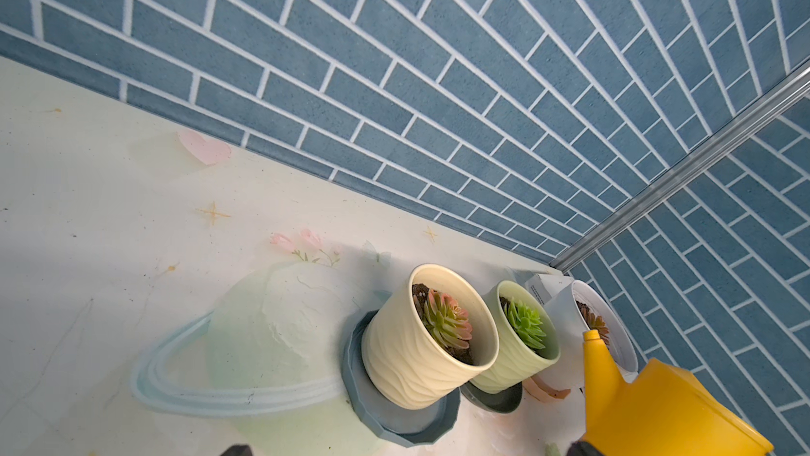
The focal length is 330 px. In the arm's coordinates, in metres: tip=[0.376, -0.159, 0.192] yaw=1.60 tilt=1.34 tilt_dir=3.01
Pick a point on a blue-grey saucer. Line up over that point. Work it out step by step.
Blue-grey saucer: at (401, 426)
Spot straight below the gripper: below the image
Offset right in the image ~ 0.118 m
Offset up in the image ~ 0.093 m
Image right, in the arm's axes = (cos(yaw), sin(yaw)) = (cos(1.60), sin(1.60)) = (-0.029, 1.000)
Image up, in the arm's axes = (-sin(yaw), cos(yaw)) = (-1.000, -0.029)
Move = offset right * image right + offset up * image up = 0.118 * (-0.029, 1.000) + 0.093 * (-1.000, -0.029) = (-0.096, 0.115) m
New position = tip + move = (0.376, -0.159) + (-0.096, 0.115) = (0.280, -0.044) m
Distance to move = sqrt((-0.096)**2 + 0.115**2) = 0.150 m
Lined up before the move (within 0.02 m)? 0.150 >= 0.02, so no
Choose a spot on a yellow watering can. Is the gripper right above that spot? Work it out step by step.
Yellow watering can: at (660, 428)
Spot straight below the gripper: below the image
Offset right in the image ~ 0.267 m
Offset up in the image ~ 0.073 m
Image right, in the arm's axes = (cos(yaw), sin(yaw)) = (cos(1.60), sin(1.60)) = (-0.029, 1.000)
Image up, in the arm's axes = (-sin(yaw), cos(yaw)) = (-1.000, -0.029)
Move = offset right * image right + offset up * image up = 0.267 * (-0.029, 1.000) + 0.073 * (-1.000, -0.029) = (-0.081, 0.265) m
New position = tip + move = (0.376, -0.159) + (-0.081, 0.265) = (0.295, 0.106) m
Distance to move = sqrt((-0.081)**2 + 0.265**2) = 0.277 m
Lined up (within 0.02 m)? 0.277 >= 0.02, so no
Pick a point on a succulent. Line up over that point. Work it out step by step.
Succulent: at (524, 320)
Spot straight below the gripper: below the image
Offset right in the image ~ 0.223 m
Offset up in the image ~ 0.197 m
Image right, in the arm's axes = (cos(yaw), sin(yaw)) = (cos(1.60), sin(1.60)) = (-0.029, 1.000)
Image up, in the arm's axes = (-sin(yaw), cos(yaw)) = (-1.000, -0.029)
Move = offset right * image right + offset up * image up = 0.223 * (-0.029, 1.000) + 0.197 * (-1.000, -0.029) = (-0.203, 0.217) m
New position = tip + move = (0.376, -0.159) + (-0.203, 0.217) = (0.173, 0.058) m
Distance to move = sqrt((-0.203)**2 + 0.217**2) = 0.297 m
Lined up before the move (within 0.02 m)? 0.297 >= 0.02, so no
